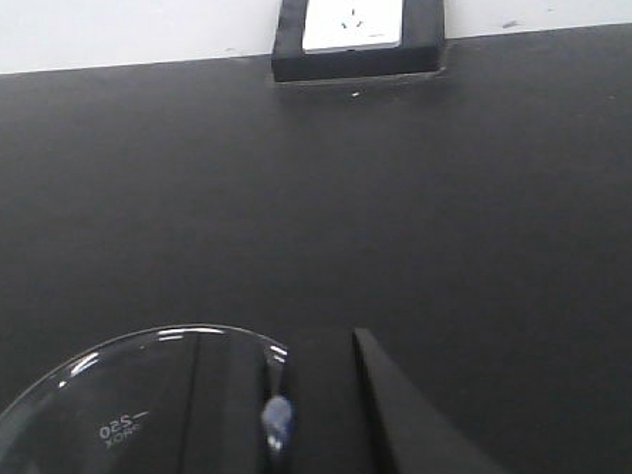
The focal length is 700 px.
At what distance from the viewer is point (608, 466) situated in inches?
9.60

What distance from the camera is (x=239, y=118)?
1.833 ft

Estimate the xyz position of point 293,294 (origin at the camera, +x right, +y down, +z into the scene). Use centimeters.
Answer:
(-1.1, 2.8, 35.0)

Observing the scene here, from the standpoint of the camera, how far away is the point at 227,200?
17.48 inches

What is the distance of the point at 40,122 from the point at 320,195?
12.78 inches

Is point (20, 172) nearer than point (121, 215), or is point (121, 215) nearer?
point (121, 215)

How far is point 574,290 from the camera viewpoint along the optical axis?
32.5cm

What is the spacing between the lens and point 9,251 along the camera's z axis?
42.5cm

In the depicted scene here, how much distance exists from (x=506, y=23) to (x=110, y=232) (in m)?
0.409

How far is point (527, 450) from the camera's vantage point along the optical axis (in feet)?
0.831

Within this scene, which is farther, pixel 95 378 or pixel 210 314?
pixel 210 314

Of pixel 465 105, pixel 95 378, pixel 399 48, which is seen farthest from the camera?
pixel 399 48

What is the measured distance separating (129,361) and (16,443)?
0.104 feet

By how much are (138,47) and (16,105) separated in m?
0.139

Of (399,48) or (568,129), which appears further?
(399,48)

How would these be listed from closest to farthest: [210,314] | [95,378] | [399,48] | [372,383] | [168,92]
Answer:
1. [372,383]
2. [95,378]
3. [210,314]
4. [399,48]
5. [168,92]

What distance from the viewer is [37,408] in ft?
0.533

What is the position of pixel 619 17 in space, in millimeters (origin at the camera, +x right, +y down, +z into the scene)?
(260, -189, 613)

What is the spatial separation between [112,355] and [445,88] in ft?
1.402

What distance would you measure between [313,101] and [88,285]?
26.2cm

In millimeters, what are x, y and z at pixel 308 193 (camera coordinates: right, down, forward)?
(-4, -27, 437)

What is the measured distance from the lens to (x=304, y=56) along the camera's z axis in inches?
23.61

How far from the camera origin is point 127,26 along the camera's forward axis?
71.5 centimetres
